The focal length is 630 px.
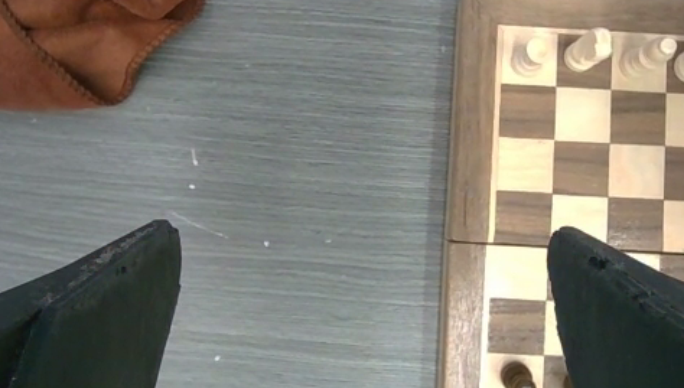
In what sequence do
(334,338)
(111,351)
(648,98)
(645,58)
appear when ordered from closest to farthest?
(111,351) → (645,58) → (648,98) → (334,338)

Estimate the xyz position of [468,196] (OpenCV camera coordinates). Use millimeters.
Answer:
(70, 1, 340)

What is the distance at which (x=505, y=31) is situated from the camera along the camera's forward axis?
0.340 m

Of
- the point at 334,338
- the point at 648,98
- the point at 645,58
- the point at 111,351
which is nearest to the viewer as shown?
the point at 111,351

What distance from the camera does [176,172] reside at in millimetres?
377

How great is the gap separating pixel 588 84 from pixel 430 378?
190 mm

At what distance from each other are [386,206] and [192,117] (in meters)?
0.127

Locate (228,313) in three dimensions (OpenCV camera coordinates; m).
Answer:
(-0.066, 0.070, 0.374)

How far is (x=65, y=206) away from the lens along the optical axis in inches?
15.02

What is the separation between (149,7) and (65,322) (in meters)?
0.280

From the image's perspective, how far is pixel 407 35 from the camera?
369mm

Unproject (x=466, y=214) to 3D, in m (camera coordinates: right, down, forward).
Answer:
(0.069, 0.011, 0.340)

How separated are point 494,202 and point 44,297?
27.3cm

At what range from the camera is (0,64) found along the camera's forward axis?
1.134ft

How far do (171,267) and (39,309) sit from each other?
0.052 m

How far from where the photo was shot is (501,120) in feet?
1.113

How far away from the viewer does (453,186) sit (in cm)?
34.2

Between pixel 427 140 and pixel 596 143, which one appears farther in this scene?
pixel 427 140

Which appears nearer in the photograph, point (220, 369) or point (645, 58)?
point (645, 58)

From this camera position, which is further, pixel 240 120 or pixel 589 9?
pixel 240 120

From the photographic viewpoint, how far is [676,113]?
33.3 centimetres

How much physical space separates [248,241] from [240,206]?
2.1cm

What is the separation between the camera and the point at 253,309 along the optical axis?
373mm
